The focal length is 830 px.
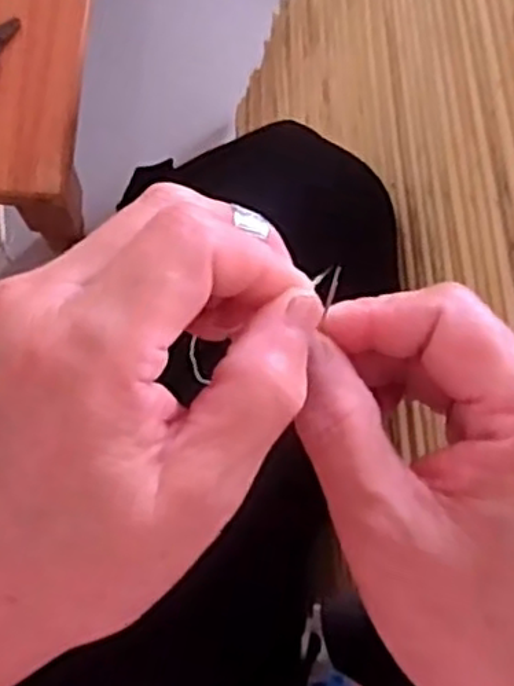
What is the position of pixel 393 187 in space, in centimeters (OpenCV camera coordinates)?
(7.3, -8.4, 44.2)

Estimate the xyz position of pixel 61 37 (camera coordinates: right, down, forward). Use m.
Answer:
(-0.145, -0.226, 0.582)

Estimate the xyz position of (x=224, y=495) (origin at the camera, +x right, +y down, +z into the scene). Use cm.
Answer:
(-0.8, 3.4, 19.7)

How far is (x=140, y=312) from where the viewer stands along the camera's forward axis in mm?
174

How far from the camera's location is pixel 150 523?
0.188 m

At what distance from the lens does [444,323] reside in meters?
0.215

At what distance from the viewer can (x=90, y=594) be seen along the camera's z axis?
197 millimetres

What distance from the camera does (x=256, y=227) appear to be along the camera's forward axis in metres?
0.217

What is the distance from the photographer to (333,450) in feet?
0.706

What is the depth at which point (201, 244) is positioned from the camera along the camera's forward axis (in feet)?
0.596

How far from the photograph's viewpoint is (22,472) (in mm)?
178

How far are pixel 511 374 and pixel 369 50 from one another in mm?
347

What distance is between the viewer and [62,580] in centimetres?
19.4

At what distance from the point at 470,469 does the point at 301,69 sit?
0.468 m
